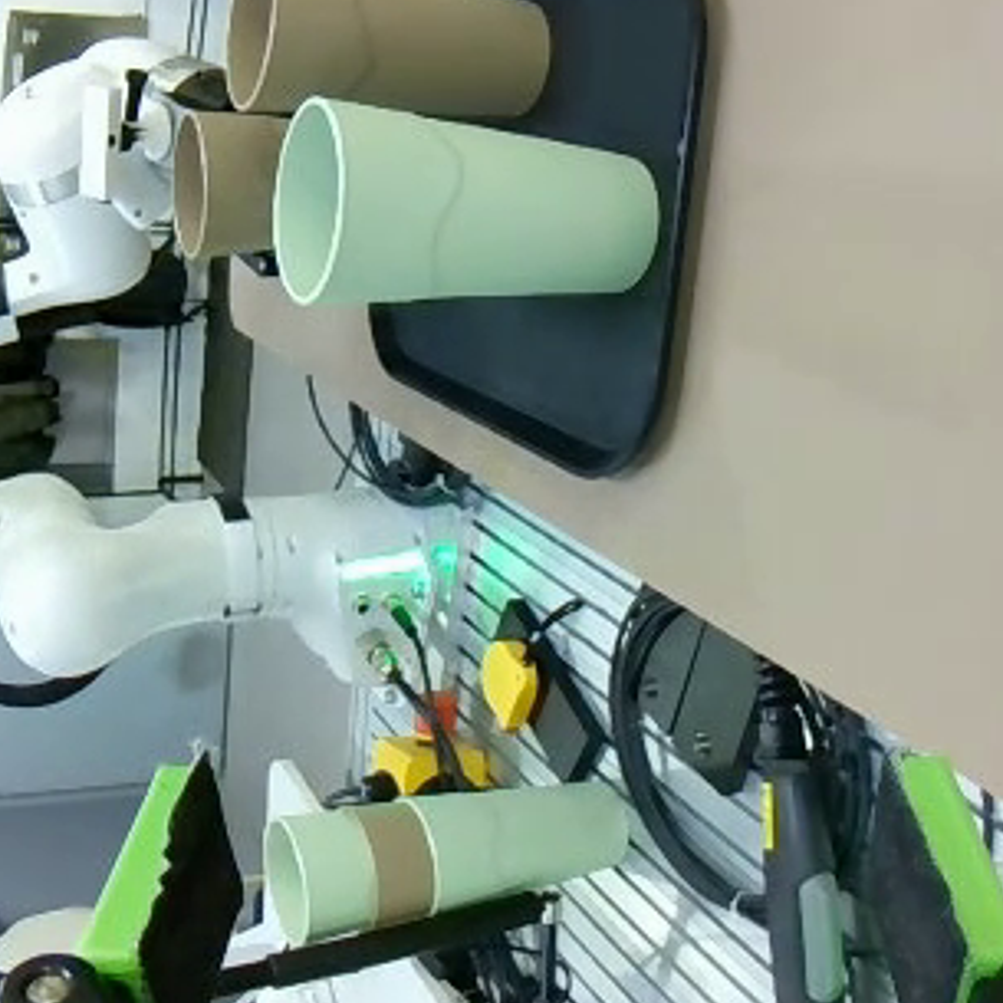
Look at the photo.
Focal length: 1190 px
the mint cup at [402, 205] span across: 7.1cm
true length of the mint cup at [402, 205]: 17.3cm
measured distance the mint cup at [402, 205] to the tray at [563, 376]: 17.6cm
